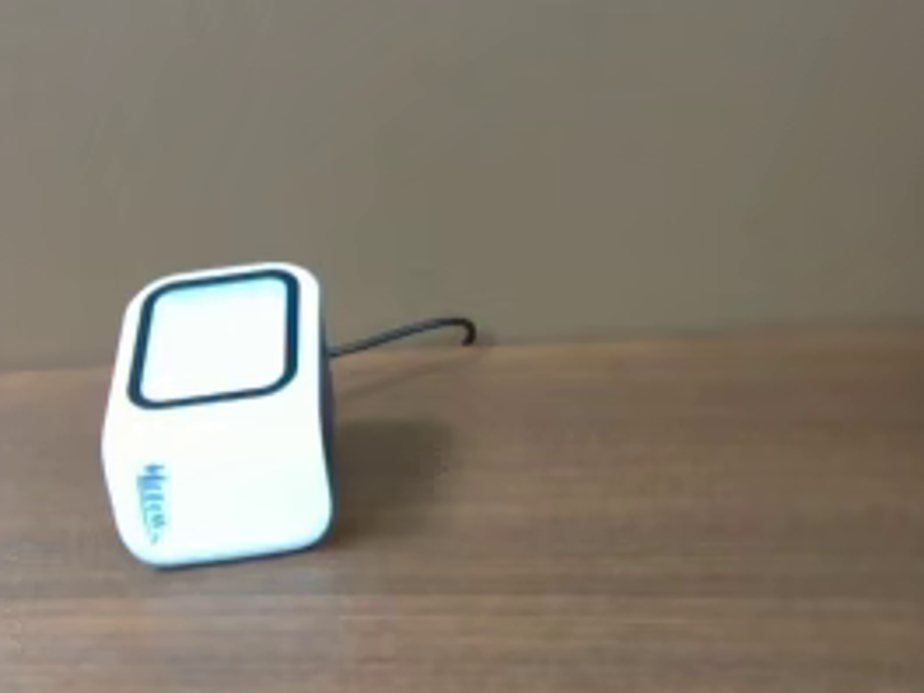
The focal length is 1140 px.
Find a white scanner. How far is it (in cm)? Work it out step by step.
Pixel: (215, 418)
Opposite edges: (106, 426), (329, 404)
Apparent size = √((329 - 106)² + (426 - 404)²) = 224 px
True size ≈ 9.1 cm
Distance from the camera = focal length · true size / apparent size = 1140 · 9.1 / 224 = 46.3 cm
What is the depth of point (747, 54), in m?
0.55
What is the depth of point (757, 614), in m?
0.40
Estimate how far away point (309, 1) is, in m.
0.57
